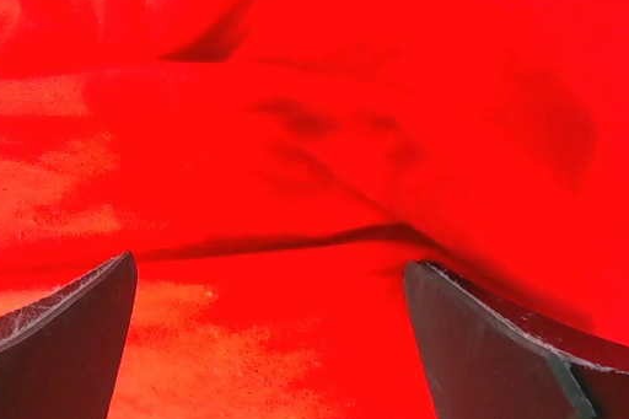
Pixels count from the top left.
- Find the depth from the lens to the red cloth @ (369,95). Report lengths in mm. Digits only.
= 146
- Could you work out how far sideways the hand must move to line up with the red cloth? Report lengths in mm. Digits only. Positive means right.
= +31
